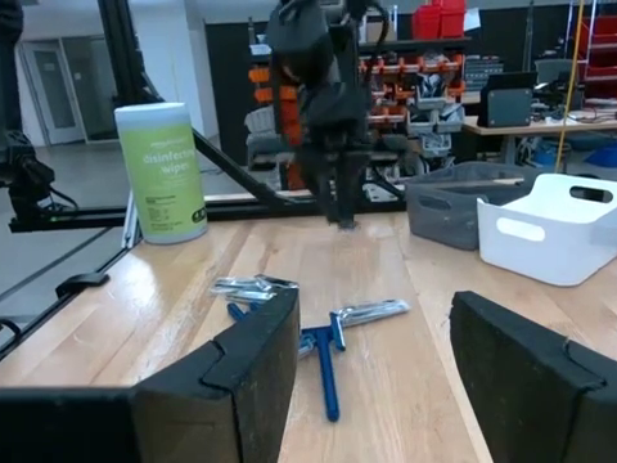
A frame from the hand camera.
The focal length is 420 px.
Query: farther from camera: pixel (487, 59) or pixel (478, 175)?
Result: pixel (487, 59)
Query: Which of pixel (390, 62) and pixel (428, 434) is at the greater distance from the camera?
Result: pixel (390, 62)
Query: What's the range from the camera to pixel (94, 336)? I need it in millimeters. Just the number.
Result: 440
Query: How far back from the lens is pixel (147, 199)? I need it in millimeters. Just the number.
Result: 650
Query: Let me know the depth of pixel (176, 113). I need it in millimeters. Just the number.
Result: 625
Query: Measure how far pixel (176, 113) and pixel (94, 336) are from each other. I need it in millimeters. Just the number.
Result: 338
